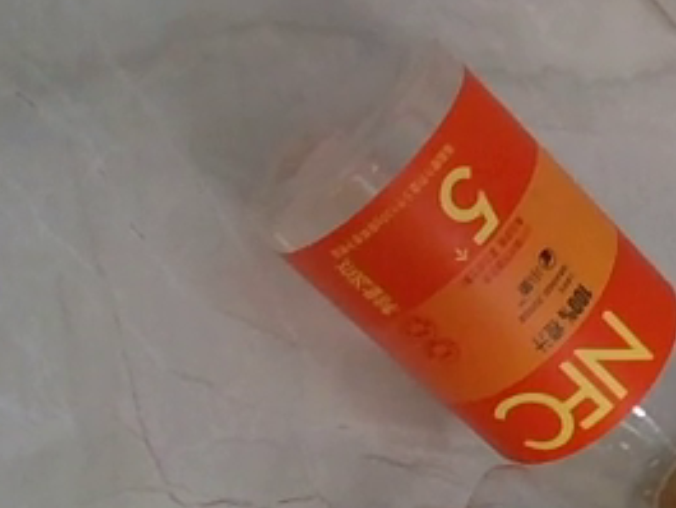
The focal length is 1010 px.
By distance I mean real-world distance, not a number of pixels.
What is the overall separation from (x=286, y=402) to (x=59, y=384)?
5.3 cm

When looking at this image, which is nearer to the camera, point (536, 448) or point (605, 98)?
point (536, 448)

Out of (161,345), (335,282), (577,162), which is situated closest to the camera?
(335,282)

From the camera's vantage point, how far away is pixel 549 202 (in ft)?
0.678

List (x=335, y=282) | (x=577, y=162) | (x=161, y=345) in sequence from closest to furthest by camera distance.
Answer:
(x=335, y=282) < (x=161, y=345) < (x=577, y=162)

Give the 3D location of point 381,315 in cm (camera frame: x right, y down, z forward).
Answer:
(0.9, 1.2, 21.0)

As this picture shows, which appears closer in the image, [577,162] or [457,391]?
[457,391]

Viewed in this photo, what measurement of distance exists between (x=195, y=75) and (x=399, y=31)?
0.196ft

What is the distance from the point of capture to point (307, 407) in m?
0.245

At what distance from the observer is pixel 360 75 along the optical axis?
0.861ft

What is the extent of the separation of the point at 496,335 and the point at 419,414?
58mm

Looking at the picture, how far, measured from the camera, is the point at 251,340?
241 millimetres

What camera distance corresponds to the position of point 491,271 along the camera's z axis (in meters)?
0.201

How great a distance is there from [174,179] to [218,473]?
0.225 feet

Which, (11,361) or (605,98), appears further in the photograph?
(605,98)

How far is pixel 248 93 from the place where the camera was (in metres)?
0.249

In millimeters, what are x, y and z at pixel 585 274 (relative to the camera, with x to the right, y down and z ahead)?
(52, 4, 209)

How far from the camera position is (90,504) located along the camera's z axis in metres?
0.222

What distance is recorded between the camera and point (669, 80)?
30.7 cm

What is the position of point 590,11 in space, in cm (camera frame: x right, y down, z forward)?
(7.7, -7.4, 29.7)

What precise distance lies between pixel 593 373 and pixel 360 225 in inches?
2.34

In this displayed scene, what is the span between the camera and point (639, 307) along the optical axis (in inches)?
8.46

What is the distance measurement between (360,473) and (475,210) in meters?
0.083
